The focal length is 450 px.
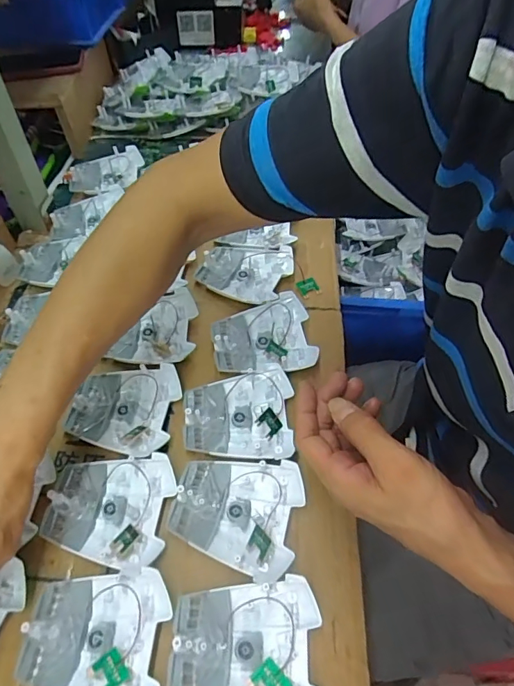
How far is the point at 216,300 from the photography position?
53.9 cm

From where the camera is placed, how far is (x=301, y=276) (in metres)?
0.56

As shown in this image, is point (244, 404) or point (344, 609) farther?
point (244, 404)

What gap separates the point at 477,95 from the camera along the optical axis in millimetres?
237

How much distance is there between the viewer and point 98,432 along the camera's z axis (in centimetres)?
43.2

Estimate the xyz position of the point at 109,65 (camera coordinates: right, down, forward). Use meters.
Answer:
(-0.283, -0.524, 0.858)

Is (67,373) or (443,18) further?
(67,373)

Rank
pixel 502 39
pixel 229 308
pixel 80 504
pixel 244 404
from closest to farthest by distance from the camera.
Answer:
pixel 502 39 → pixel 80 504 → pixel 244 404 → pixel 229 308

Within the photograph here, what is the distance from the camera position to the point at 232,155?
0.32 meters

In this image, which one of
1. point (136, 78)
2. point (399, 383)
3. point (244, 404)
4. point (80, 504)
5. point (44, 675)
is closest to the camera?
point (44, 675)

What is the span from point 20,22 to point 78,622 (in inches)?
34.08

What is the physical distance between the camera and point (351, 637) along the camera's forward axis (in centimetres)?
34.2

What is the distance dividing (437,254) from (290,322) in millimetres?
190

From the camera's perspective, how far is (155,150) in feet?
2.47

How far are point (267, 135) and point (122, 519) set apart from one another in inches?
12.79

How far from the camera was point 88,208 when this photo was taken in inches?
24.59

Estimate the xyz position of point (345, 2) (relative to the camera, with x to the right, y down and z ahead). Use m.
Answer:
(0.185, -0.731, 1.027)

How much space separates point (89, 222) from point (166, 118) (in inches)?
10.13

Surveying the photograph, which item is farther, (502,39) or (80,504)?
(80,504)

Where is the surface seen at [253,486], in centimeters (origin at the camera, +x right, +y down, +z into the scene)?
(-0.5, 13.1, 40.2)

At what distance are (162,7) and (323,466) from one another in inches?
39.43

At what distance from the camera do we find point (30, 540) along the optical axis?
14.31 inches

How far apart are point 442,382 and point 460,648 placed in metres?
0.30
